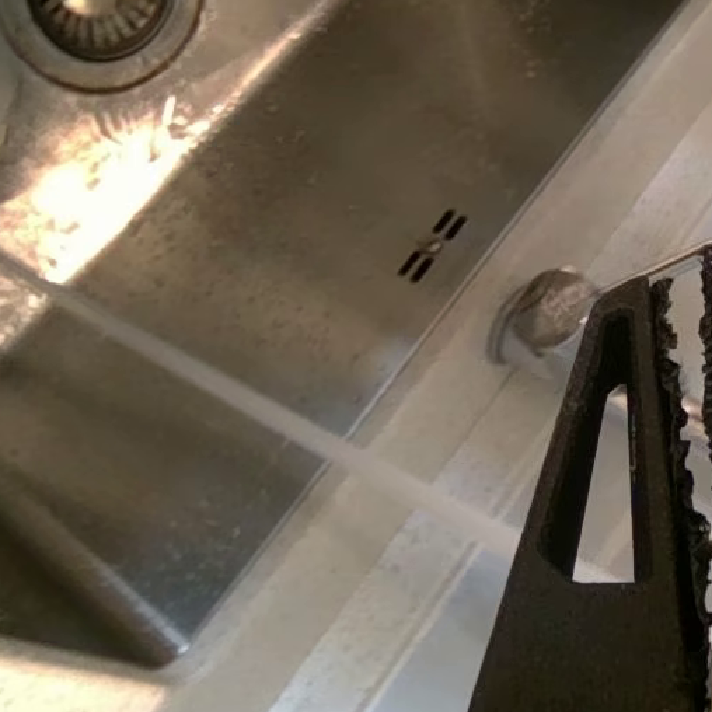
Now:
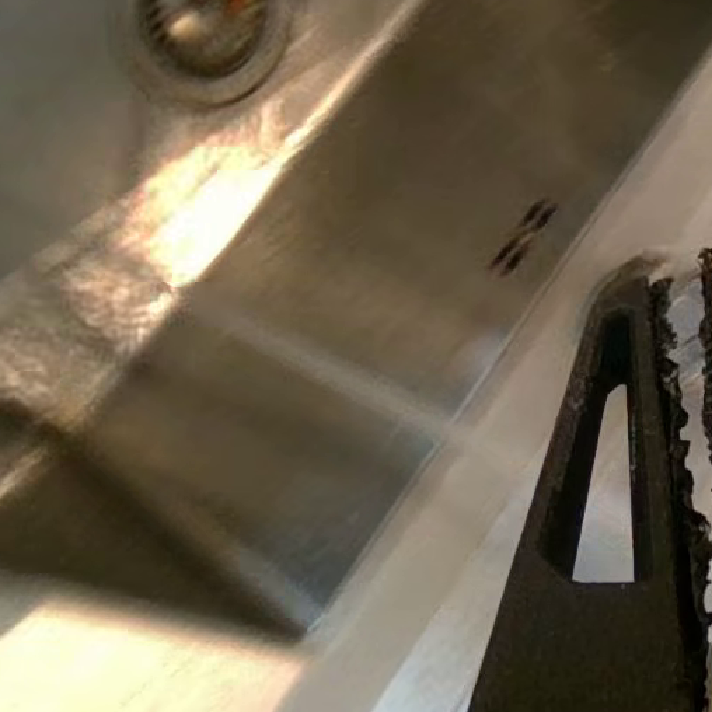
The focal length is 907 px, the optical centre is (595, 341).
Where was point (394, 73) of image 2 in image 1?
[308, 68]
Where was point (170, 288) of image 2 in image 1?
[45, 282]
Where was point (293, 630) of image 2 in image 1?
[164, 648]
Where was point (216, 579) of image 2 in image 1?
[77, 594]
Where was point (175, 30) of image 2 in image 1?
[66, 5]
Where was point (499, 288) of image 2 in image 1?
[409, 296]
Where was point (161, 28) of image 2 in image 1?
[50, 3]
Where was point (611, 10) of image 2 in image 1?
[538, 18]
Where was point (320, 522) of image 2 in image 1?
[198, 538]
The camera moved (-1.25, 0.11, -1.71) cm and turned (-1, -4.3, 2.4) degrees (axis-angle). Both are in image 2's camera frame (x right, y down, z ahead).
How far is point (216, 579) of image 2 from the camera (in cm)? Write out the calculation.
Same point in image 1: (77, 594)
Lens distortion: small
Without the rotation = (77, 594) rotated by (1, 4.3, -2.4) degrees = (176, 587)
Shift in x = 176 - 216 = -40 px
Pixels from centre = 176 - 595 = -419 px
Depth = (focal length * move right - pixels from centre * move ahead) / shift = (907 * (-1.25) - (-419) * (-1.71)) / (-40) = (-1133.75 - 716.49) / (-40) = -1850.24 / (-40) = 46.3 cm
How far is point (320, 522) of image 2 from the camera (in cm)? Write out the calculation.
Same point in image 1: (198, 538)
Lens distortion: small
Without the rotation = (198, 538) rotated by (1, 4.3, -2.4) degrees = (286, 531)
Shift in x = 286 - 320 = -34 px
Pixels from centre = 286 - 595 = -309 px
Depth = (focal length * move right - pixels from centre * move ahead) / shift = (907 * (-1.25) - (-309) * (-1.71)) / (-34) = (-1133.75 - 528.39) / (-34) = -1662.14 / (-34) = 48.9 cm
